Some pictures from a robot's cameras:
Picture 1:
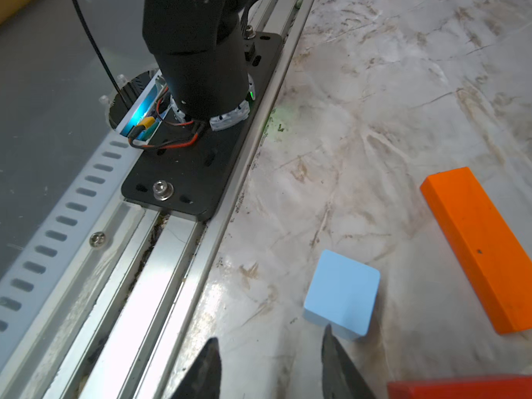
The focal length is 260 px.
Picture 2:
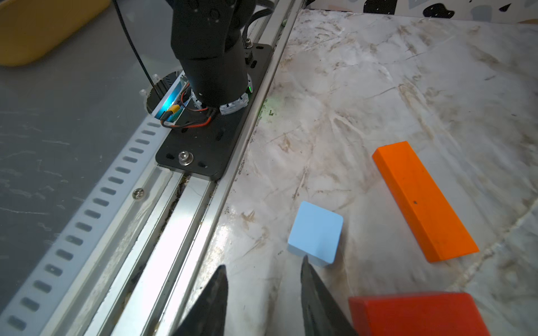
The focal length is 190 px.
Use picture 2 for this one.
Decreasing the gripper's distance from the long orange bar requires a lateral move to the right.
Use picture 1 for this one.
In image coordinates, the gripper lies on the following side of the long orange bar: left.
